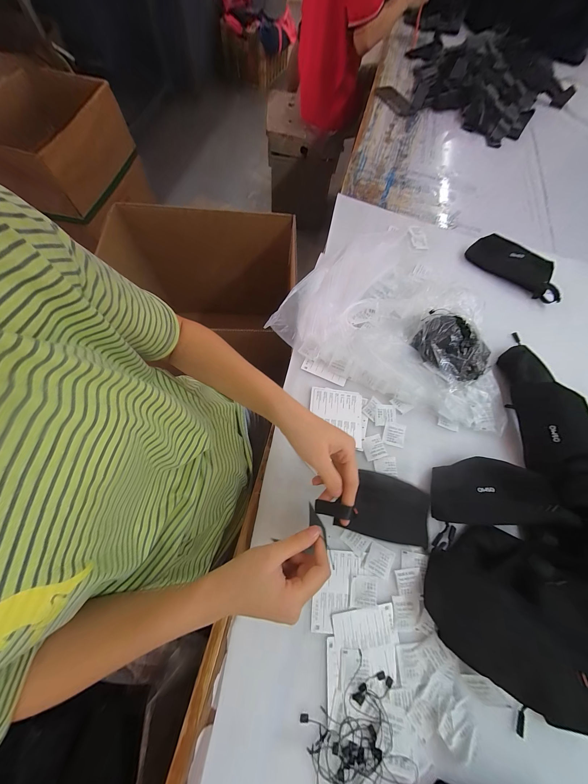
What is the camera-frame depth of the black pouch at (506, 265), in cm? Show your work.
Opposite edges: (467, 249), (560, 299)
True span parallel to the image plane: about 25.6 cm
Span in pixels = sqrt((560 - 467)^2 + (299 - 249)^2) = 106 px
Focal length: about 250 px
Depth = focal length * true span / span in pixels = 250 * 25.6 / 106 = 60.4 cm
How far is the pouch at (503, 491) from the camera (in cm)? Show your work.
Opposite edges: (431, 515), (573, 515)
True span parallel to the image plane: about 22.9 cm
Span in pixels = 573 - 431 = 142 px
Depth = focal length * true span / span in pixels = 250 * 22.9 / 142 = 40.3 cm
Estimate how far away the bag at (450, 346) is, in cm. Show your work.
Opposite edges: (419, 324), (487, 368)
True span parallel to the image plane: about 15.4 cm
Span in pixels = sqrt((487 - 419)^2 + (368 - 324)^2) = 81 px
Depth = focal length * true span / span in pixels = 250 * 15.4 / 81 = 47.5 cm
